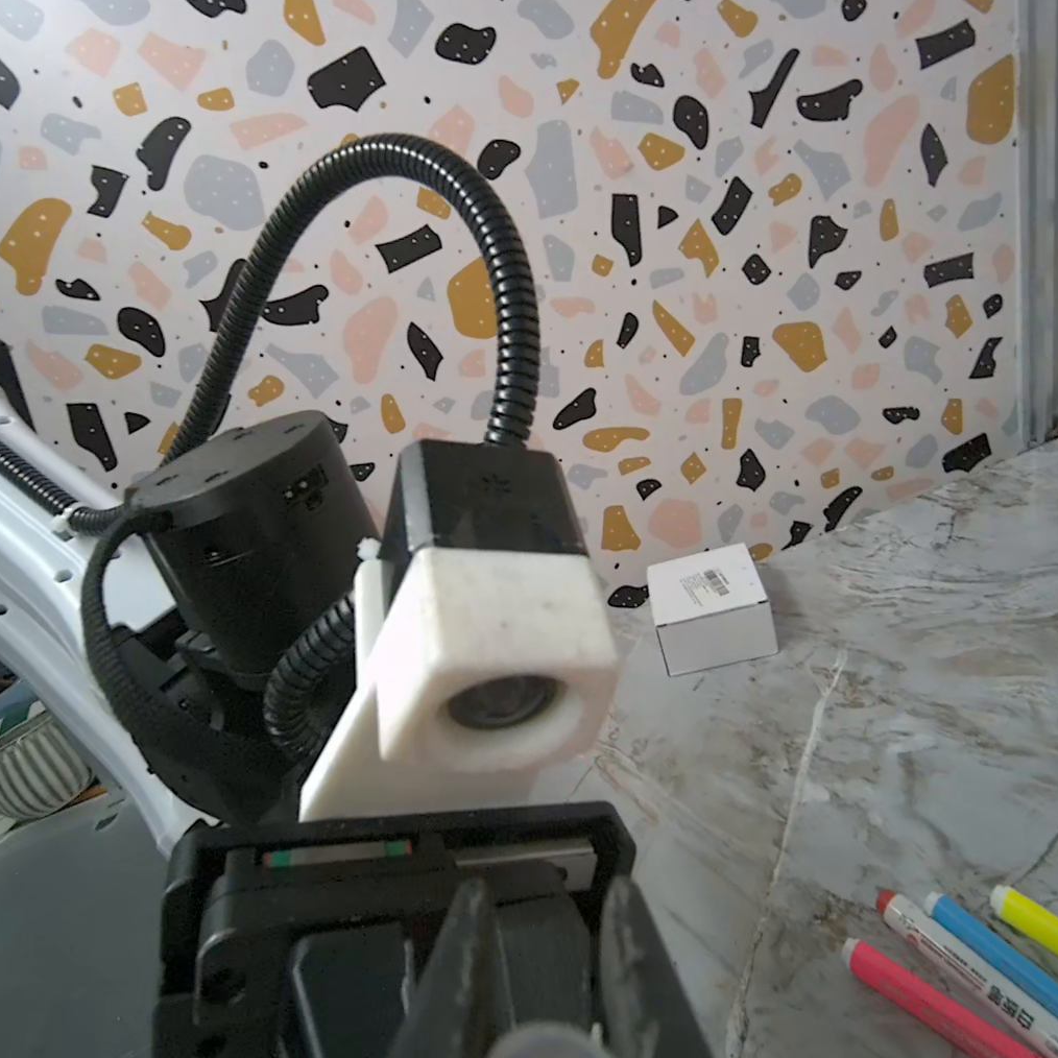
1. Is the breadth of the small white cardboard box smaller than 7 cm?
no
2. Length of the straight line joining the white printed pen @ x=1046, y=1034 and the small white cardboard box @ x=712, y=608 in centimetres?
30.7
